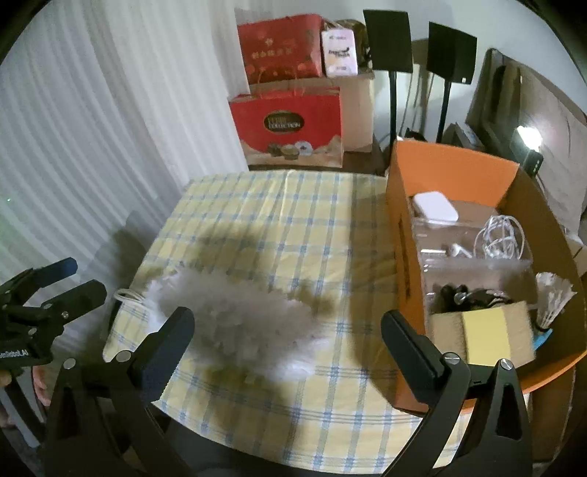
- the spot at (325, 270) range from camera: 25 cm.
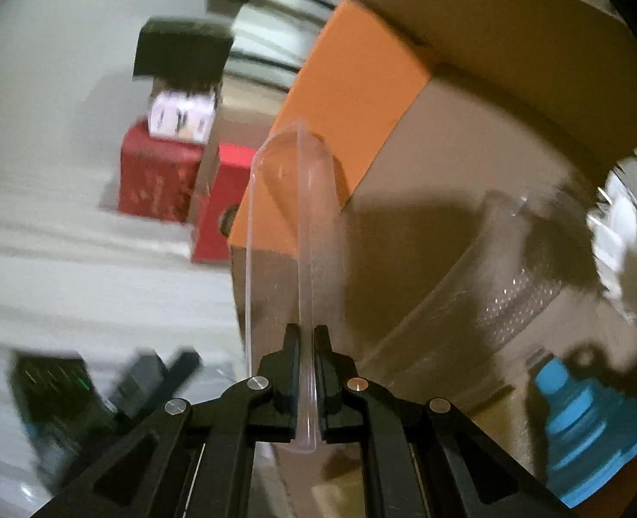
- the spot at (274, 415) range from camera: 7 cm.
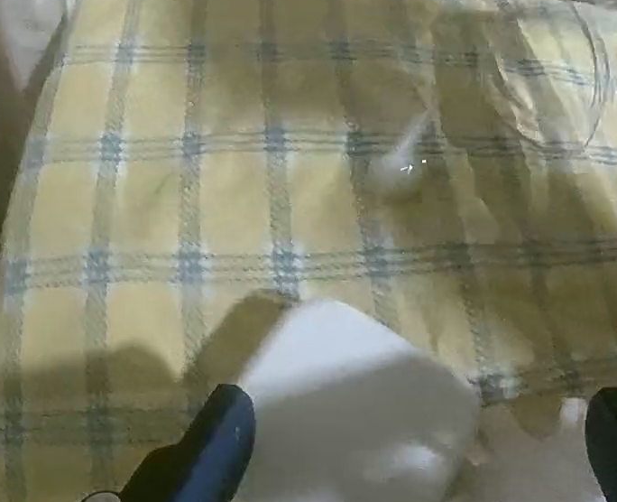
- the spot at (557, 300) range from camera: 18 cm.
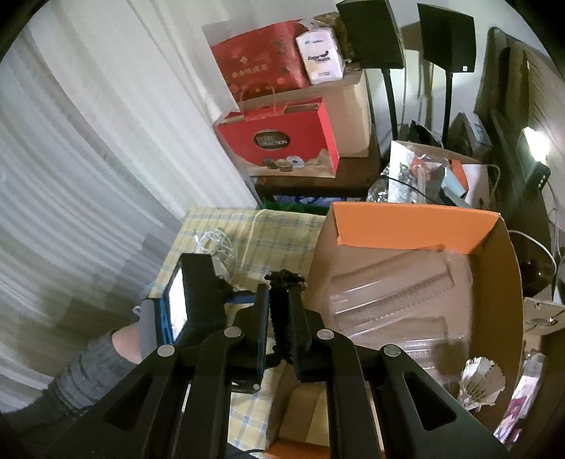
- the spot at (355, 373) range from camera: 6 cm.
